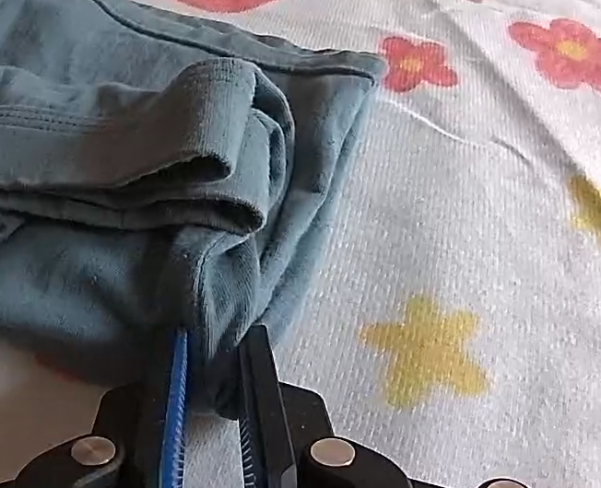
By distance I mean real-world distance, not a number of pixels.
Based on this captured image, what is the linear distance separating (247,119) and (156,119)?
24 mm

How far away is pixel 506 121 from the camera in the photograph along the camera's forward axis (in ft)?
0.606

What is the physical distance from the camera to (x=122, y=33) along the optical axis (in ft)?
0.723

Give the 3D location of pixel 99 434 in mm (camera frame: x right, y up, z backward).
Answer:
(-32, -32, -87)

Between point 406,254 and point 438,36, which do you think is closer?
point 406,254

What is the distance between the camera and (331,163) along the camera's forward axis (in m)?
0.164

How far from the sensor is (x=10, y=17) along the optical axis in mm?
220

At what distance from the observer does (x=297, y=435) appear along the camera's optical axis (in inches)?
3.48

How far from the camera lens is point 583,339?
0.136 m

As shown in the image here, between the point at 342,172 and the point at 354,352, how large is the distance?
0.185ft

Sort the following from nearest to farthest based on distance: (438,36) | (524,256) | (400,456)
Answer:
(400,456), (524,256), (438,36)

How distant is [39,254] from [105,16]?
133mm

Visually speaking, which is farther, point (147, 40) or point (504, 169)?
point (147, 40)

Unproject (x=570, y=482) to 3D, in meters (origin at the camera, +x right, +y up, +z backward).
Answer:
(0.063, -0.054, -0.115)

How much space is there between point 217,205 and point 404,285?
0.052 metres

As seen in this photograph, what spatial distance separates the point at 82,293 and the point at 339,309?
6.4cm

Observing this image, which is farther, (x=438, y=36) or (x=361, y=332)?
(x=438, y=36)

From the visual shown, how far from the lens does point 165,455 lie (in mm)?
81

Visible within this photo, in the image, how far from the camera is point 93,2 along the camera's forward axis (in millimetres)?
233

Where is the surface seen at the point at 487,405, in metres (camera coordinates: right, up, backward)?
(0.044, -0.037, -0.127)

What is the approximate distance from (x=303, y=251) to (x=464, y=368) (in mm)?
51

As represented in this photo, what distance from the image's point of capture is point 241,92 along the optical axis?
0.147m

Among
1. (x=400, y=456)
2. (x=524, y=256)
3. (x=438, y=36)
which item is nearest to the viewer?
(x=400, y=456)
